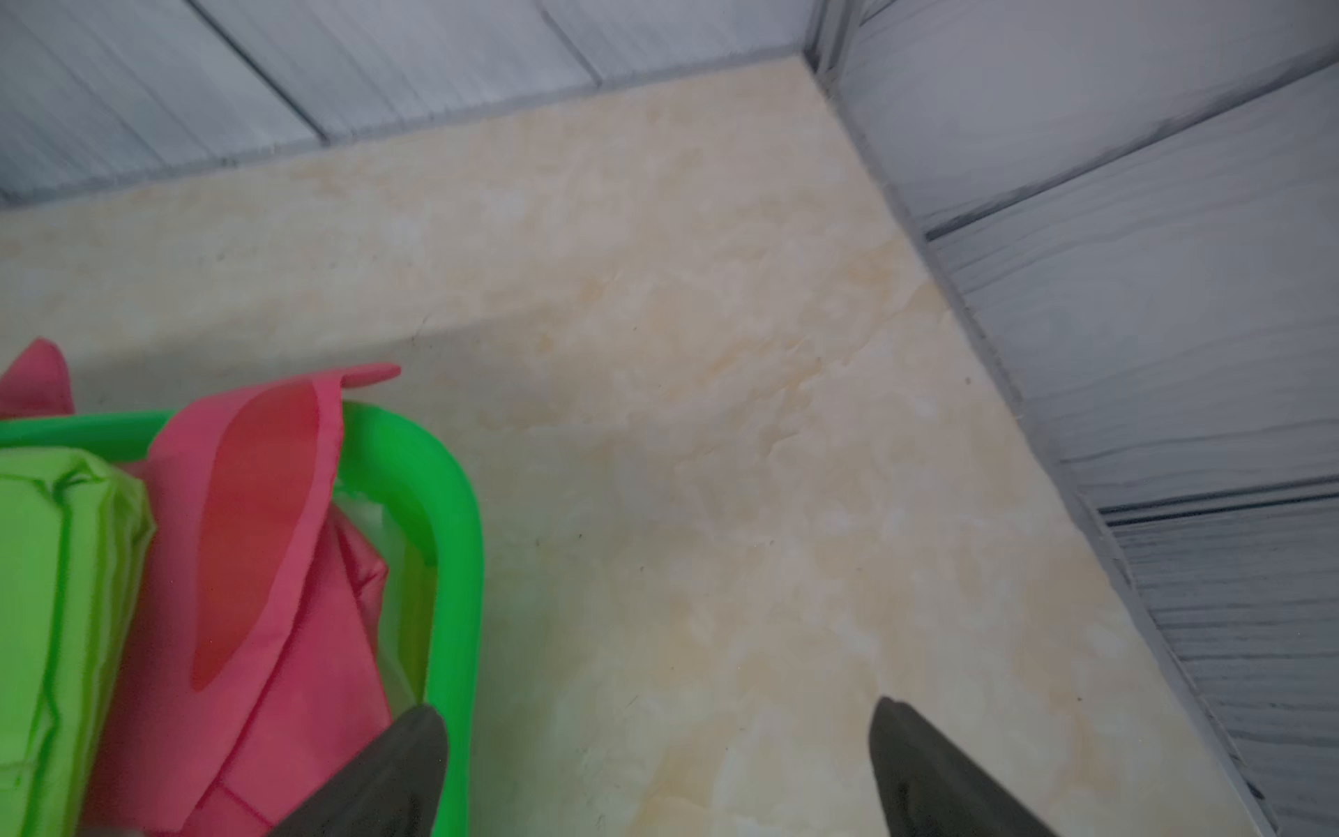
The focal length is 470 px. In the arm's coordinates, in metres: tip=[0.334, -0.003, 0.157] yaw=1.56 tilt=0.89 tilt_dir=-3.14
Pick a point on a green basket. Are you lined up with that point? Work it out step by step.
Green basket: pixel (397, 466)
Spot straight below the gripper: (666, 684)
Error right in the picture ~ -0.097 m
Error up in the picture ~ 0.067 m
Picture right, in the arm's axes = (cos(yaw), sin(yaw)) = (cos(1.56), sin(1.56)) = (0.011, 1.000)
Picture up, in the arm's axes = (-sin(yaw), cos(yaw)) = (-1.000, 0.011)
Move = error right * picture right + error up * picture up = -0.097 * (0.011, 1.000) + 0.067 * (-1.000, 0.011) = (-0.068, -0.096) m
New position = tip + move = (0.334, -0.003) + (-0.068, -0.096) = (0.266, -0.099) m
Length of the move = sqrt((-0.068)**2 + (-0.096)**2) = 0.118 m
Lined up (within 0.02 m)? 0.118 >= 0.02, so no
